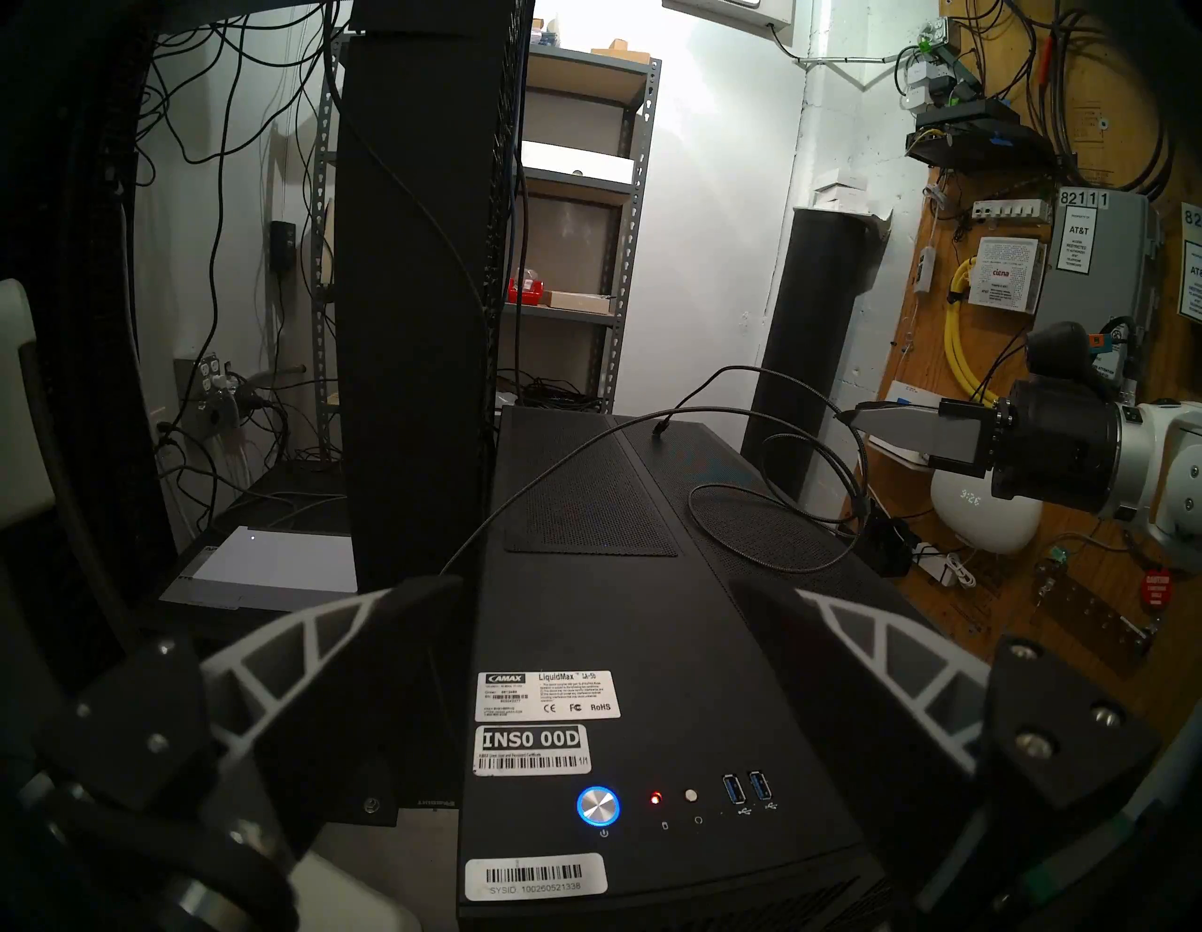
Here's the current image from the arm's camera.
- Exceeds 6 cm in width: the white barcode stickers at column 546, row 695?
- No.
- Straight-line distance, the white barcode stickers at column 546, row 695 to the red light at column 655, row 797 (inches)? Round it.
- Approximately 3 in.
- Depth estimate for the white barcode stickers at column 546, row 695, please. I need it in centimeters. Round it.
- Approximately 22 cm.
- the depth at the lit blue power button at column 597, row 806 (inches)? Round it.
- Approximately 7 in.
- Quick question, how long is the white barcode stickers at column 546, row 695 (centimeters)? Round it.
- Approximately 7 cm.
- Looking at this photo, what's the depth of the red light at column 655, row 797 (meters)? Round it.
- Approximately 0.18 m.
